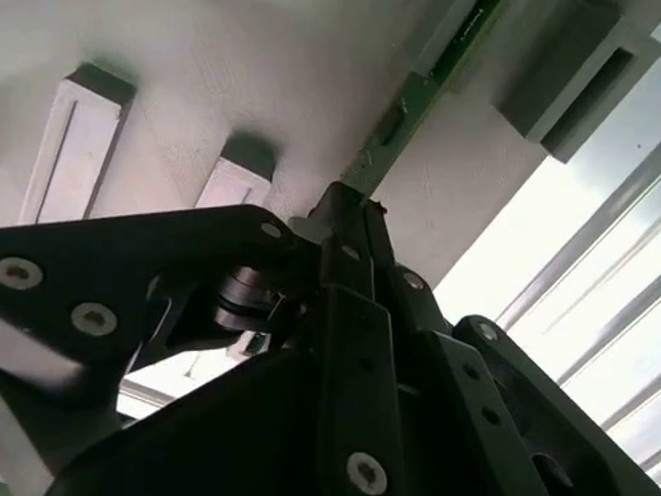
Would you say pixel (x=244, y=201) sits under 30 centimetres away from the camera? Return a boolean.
true

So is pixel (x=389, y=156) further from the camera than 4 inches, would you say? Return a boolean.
true

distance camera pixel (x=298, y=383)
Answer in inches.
about 3.3 inches

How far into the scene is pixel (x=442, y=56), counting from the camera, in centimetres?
about 13.2 centimetres

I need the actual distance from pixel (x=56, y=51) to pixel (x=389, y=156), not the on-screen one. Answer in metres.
about 0.100 metres

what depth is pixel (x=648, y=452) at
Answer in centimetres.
about 25.8 centimetres

